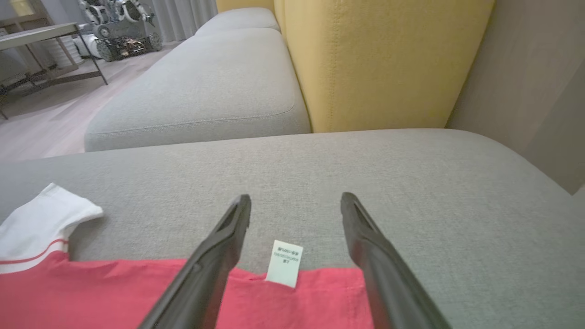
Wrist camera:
[request] Length of the white label? A rough figure will do.
[reply] Approximately 4 centimetres.
[request] Quick check: the white label wider than 5 centimetres? True or false?
[reply] False
